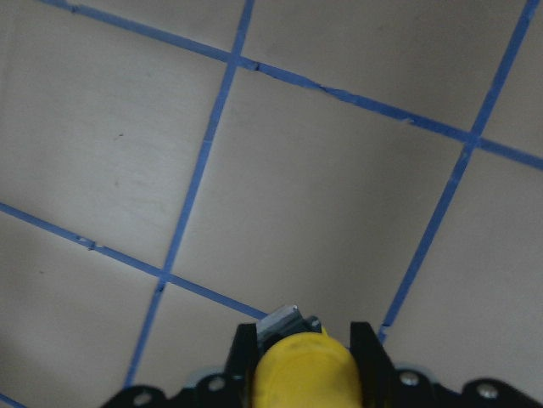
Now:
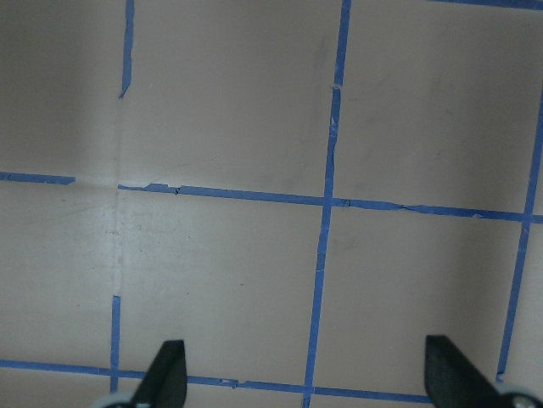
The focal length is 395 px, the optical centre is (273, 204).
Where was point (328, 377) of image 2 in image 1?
[190, 269]
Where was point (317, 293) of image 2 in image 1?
[199, 167]
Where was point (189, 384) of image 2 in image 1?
[43, 230]
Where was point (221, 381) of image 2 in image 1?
[77, 237]
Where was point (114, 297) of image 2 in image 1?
out of view
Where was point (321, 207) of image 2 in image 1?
[224, 65]
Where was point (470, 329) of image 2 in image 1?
[365, 261]
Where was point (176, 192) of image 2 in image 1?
[73, 11]
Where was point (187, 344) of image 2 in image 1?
[49, 186]
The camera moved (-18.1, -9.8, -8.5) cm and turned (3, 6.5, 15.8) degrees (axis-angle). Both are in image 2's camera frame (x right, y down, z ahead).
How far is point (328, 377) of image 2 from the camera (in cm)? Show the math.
In image 1: (190, 269)
Lens distortion: small
With the camera's turn undone = (190, 269) rotated by (-3, -6.5, -15.8) degrees = (166, 320)
Shift in x = 166 − 328 = -162 px
Pixels from centre = 166 − 273 = -107 px
Depth = (focal length × move right − pixels from centre × move ahead) ÷ shift = (395 × (-18.1) − (-107) × (-8.5)) ÷ (-162) = (-7149.5 − 909.5) ÷ (-162) = -8059 ÷ (-162) = 49.7 cm
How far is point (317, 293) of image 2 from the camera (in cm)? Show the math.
In image 1: (199, 167)
Lens distortion: small
With the camera's turn undone = (199, 167) rotated by (-3, -6.5, -15.8) degrees = (147, 215)
Shift in x = 147 − 317 = -170 px
Pixels from centre = 147 − 273 = -126 px
Depth = (focal length × move right − pixels from centre × move ahead) ÷ shift = (395 × (-18.1) − (-126) × (-8.5)) ÷ (-170) = (-7149.5 − 1071) ÷ (-170) = -8220.5 ÷ (-170) = 48.4 cm
